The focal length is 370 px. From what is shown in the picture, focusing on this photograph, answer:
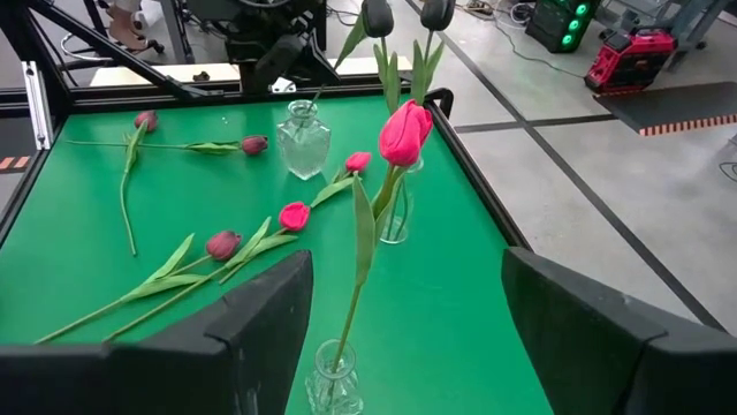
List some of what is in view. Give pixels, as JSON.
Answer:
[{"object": "round cut-glass vase", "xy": [302, 137]}]

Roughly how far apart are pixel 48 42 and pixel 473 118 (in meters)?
2.08

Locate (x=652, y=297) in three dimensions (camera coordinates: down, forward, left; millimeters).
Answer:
(391, 1542, -1191)

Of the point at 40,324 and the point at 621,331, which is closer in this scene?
the point at 621,331

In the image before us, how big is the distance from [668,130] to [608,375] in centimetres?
312.1

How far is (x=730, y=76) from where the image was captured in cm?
305.1

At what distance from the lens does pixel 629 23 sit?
2753mm

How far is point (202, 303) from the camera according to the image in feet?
1.54

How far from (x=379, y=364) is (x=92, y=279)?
1.260ft

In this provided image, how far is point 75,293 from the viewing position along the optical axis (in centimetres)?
46.6

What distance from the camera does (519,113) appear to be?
2.42 meters

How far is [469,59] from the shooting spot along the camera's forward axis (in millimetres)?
2911

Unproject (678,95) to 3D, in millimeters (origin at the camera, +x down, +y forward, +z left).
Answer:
(-816, 2767, -2337)

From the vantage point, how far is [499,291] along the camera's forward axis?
523mm

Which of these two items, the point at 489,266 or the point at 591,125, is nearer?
the point at 489,266

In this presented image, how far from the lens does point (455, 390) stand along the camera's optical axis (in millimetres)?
426

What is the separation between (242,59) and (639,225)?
197.2 centimetres
